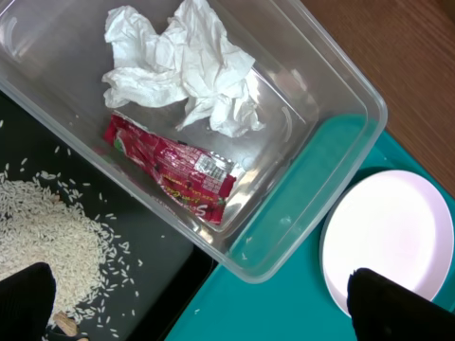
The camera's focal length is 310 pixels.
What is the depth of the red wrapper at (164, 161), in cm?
29.4
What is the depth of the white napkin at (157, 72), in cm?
27.1
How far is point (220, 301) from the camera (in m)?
0.337
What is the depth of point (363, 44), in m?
0.364
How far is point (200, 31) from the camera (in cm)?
26.8
